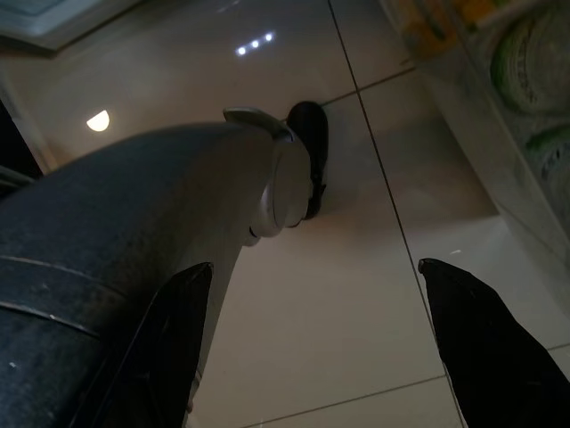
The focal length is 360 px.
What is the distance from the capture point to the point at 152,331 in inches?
2.82

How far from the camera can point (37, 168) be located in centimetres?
65.0

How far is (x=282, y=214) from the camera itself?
1.002 ft

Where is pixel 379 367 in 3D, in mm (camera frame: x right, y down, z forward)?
(184, 302, 661)

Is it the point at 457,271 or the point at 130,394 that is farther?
the point at 457,271

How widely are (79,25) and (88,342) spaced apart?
646mm

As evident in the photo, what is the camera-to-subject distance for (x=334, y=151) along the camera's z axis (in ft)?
1.927

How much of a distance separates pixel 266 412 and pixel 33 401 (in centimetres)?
74.8

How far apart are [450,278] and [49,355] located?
95mm

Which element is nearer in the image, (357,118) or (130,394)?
(130,394)

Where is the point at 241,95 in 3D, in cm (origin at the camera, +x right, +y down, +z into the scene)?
(-6.8, -18.8, 59.7)

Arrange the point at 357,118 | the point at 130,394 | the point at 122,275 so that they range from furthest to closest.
the point at 357,118
the point at 122,275
the point at 130,394

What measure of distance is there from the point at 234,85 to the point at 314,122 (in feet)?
0.507

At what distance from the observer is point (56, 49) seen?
2.000ft

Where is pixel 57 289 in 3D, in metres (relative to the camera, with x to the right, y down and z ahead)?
(-0.051, 0.019, 0.080)

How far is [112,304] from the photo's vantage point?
0.086m

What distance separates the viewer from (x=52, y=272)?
8.4 centimetres

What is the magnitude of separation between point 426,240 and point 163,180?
55.1cm

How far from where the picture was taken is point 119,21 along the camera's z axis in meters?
0.595

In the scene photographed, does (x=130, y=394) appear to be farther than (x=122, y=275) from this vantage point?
No

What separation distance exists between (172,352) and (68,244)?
0.135 feet

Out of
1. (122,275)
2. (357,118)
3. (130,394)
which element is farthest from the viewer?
(357,118)

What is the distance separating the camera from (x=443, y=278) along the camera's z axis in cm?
9.6
